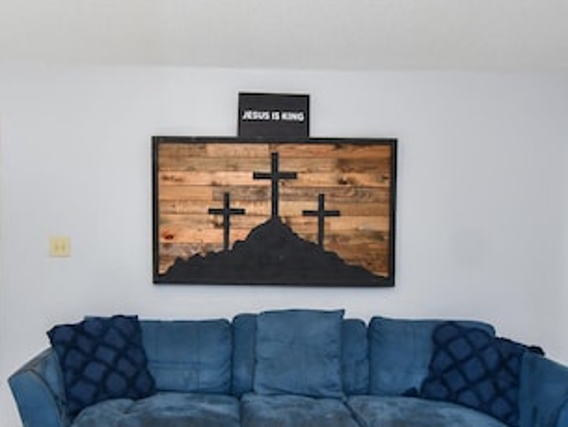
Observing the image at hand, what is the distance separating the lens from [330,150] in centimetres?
357

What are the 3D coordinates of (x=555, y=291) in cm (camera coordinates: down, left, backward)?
(50, -172, -369)

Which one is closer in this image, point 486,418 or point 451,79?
point 486,418

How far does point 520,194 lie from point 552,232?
31 centimetres

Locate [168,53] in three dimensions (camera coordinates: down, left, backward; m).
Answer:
(-0.96, 0.70, -3.41)

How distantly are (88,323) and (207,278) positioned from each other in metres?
0.78

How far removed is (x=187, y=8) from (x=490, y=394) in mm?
2566

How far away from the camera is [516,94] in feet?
12.1

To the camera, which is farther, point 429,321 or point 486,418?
point 429,321

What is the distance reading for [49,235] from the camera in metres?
3.53

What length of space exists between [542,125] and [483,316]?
1262mm

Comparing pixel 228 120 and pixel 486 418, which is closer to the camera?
pixel 486 418

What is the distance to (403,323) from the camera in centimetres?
330

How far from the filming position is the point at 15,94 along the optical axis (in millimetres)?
3525

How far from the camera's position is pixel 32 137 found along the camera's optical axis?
3.53 meters

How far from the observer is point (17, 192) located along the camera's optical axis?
11.5 feet

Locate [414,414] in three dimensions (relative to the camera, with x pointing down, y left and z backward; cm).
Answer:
(97, -63, -278)

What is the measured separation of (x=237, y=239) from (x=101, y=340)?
3.33 ft

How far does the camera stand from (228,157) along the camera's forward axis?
11.6 ft

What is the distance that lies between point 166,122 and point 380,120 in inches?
53.0

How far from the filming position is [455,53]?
136 inches
